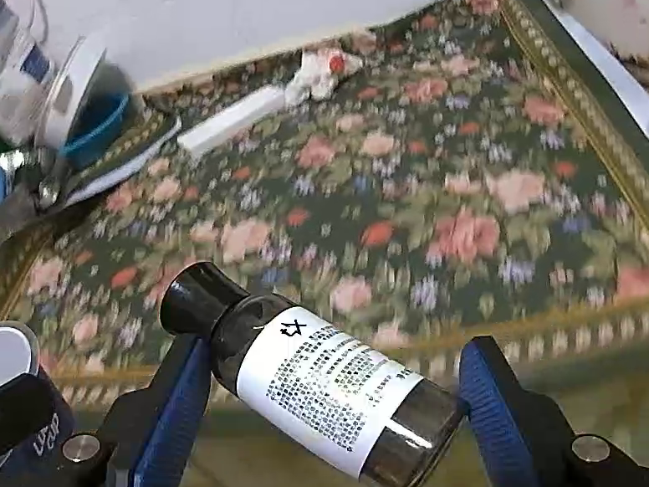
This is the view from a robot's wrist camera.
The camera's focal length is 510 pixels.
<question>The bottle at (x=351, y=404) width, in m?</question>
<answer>Around 0.03 m</answer>
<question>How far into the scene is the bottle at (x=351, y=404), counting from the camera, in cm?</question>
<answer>Around 10 cm</answer>
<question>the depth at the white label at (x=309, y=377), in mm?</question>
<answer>Around 107 mm</answer>
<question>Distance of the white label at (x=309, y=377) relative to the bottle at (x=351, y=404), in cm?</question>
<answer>Around 1 cm</answer>
